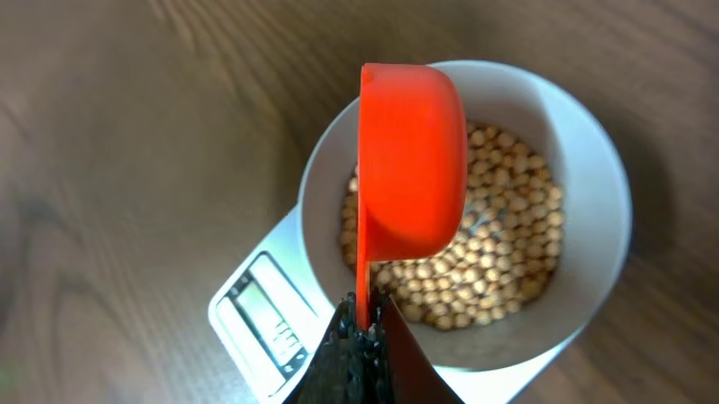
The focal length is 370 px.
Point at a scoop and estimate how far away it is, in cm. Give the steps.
Location: (412, 129)
Edges: (358, 196), (462, 197)
Apparent span = √((462 − 358)² + (197 − 196)²) = 104 px
Real span ≈ 2.8 cm
Distance = focal length × real span ÷ apparent span = 370 × 2.8 ÷ 104 = 10.0 cm
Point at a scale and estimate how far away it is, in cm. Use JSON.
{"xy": [271, 310], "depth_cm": 21.8}
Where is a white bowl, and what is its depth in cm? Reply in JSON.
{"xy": [512, 100], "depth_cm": 15.0}
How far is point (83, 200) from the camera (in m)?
0.320
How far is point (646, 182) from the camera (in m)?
0.192
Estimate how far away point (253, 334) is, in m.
0.220
